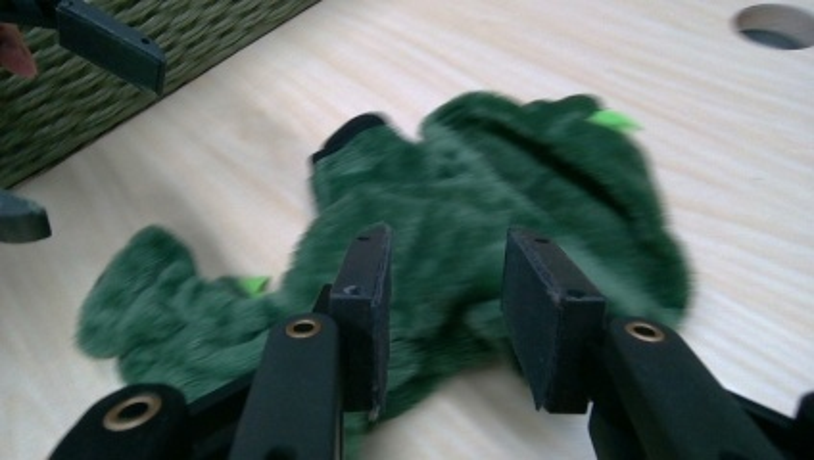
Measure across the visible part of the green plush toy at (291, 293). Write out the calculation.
Physical size ~ 24.7 cm
Edge pixels: (99, 356), (649, 178)
Size in the image = sqrt((649 - 99)**2 + (356 - 178)**2) = 578 px
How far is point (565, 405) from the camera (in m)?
0.076
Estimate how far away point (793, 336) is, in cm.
16.5
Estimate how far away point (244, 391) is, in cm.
6.6
